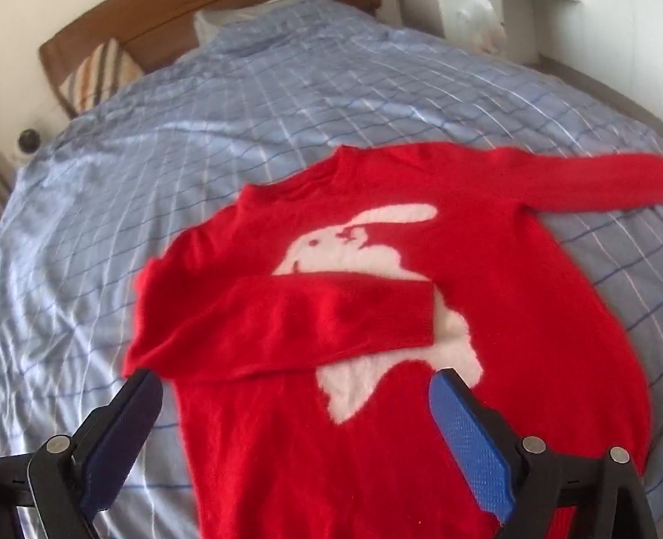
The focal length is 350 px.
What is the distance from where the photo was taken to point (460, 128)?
42.5 cm

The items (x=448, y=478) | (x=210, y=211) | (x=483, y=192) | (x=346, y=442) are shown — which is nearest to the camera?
(x=448, y=478)

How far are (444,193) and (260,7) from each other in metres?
1.49

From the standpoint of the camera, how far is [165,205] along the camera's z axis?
45.8cm

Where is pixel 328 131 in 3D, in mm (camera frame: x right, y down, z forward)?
(-2, -205, 489)

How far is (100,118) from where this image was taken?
0.96m

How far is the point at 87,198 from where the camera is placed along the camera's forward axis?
1.886 ft

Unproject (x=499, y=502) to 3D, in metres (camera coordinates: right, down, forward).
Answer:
(0.040, 0.052, 0.059)

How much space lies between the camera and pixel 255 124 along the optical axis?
576 mm

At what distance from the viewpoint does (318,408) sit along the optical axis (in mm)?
219

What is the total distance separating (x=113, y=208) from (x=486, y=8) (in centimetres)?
181.0

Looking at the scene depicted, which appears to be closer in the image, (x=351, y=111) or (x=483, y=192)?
(x=483, y=192)

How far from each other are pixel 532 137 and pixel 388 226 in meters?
0.28

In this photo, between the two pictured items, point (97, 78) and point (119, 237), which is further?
point (97, 78)

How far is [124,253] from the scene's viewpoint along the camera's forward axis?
401 millimetres

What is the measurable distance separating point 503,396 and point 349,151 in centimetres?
33.1

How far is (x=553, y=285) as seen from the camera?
0.24 meters

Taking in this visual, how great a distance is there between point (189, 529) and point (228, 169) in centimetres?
46.0

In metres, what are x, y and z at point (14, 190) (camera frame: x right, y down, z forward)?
(-1.081, -0.285, 0.798)

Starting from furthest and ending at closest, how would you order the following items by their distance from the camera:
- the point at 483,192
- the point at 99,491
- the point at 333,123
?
the point at 333,123 > the point at 483,192 > the point at 99,491

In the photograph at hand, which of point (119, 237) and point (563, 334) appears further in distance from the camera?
point (119, 237)

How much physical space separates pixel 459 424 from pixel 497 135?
43.1 centimetres

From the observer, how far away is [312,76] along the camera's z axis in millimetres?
726
